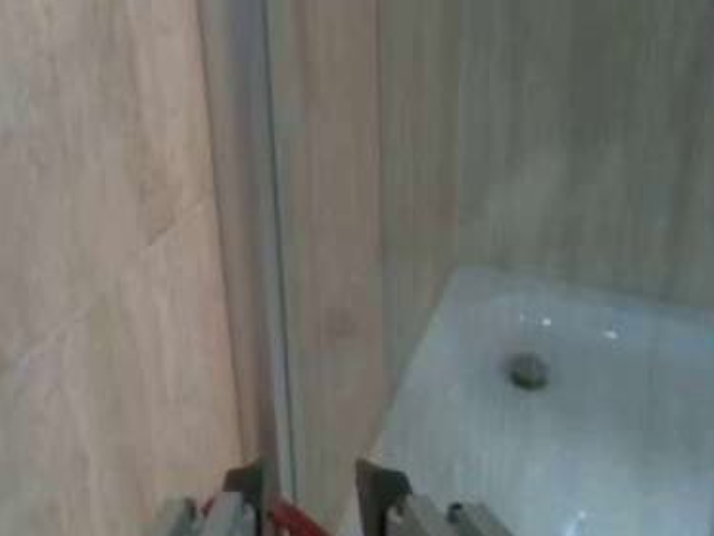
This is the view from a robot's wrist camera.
depth offset the spot at 275,66 relative to the spot at 54,438: 10 centimetres
depth at the spot at 432,223: 47 centimetres
the spot at 705,264-the spot at 238,302 closer to camera: The spot at 705,264
the spot at 432,223 → the spot at 54,438 length: 28 centimetres
the spot at 586,481 depth estimate: 50 centimetres
camera depth of the spot at 705,481: 47 centimetres
